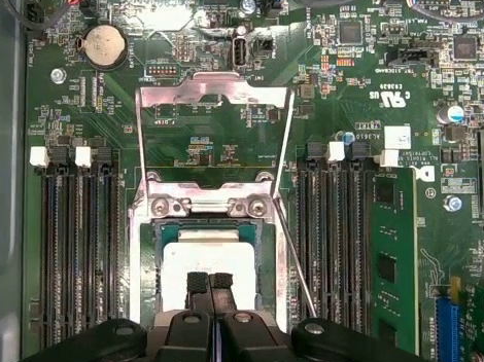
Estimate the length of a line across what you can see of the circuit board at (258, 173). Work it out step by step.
Actual size ≈ 22.4 cm
Endpoints: (25, 170), (480, 177)
Size in the image = √((480 - 25)² + (177 - 170)²) = 455 px
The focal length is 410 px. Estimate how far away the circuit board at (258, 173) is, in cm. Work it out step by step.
Depth = focal length · actual size / size in the image = 410 · 22.4 / 455 = 20.2 cm
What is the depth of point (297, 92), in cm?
20.0
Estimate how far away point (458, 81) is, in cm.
20.3
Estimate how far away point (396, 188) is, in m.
0.18
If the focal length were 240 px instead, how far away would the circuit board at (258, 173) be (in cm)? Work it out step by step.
Depth = focal length · actual size / size in the image = 240 · 22.4 / 455 = 11.8 cm
